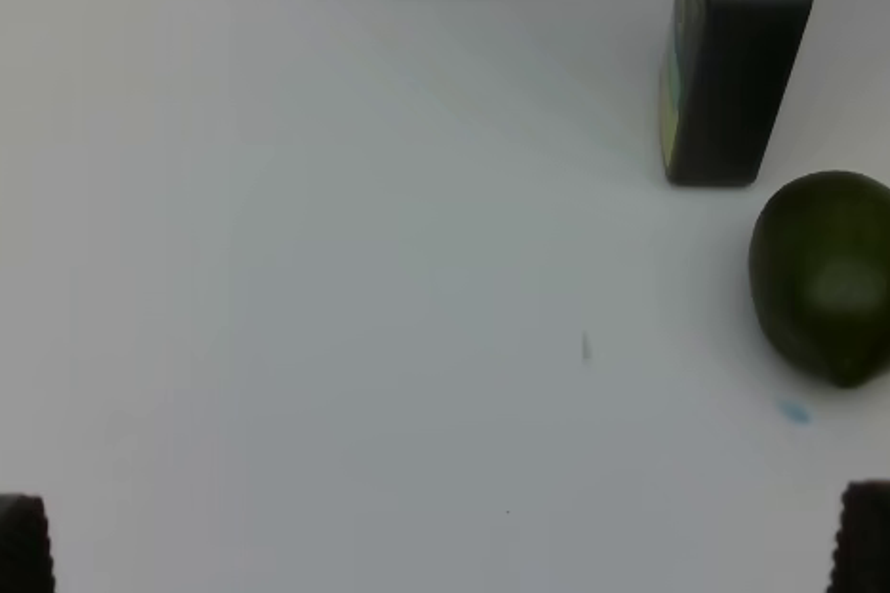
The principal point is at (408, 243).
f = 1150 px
Using camera axes x right, y down, z forward, what displacement in centimetres would take the gripper's fingertips to the bottle? -> 10.3, -10.6, 24.4
